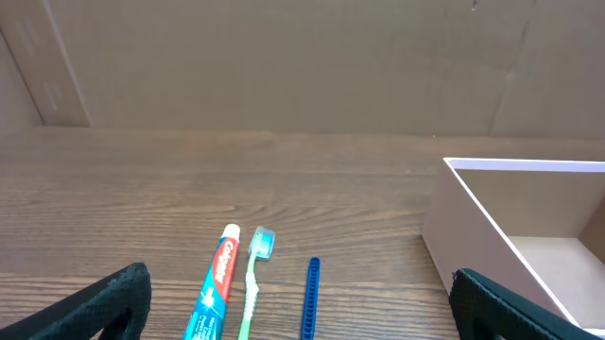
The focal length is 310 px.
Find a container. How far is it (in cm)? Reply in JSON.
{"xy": [473, 212], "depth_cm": 25.8}
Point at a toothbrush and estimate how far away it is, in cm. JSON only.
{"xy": [252, 278], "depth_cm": 29.5}
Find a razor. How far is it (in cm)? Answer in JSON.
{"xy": [310, 297], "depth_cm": 27.9}
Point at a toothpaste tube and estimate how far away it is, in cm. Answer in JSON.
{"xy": [217, 289], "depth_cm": 27.1}
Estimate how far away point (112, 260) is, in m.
0.318
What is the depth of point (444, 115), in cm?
60.0
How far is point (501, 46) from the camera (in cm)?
53.4
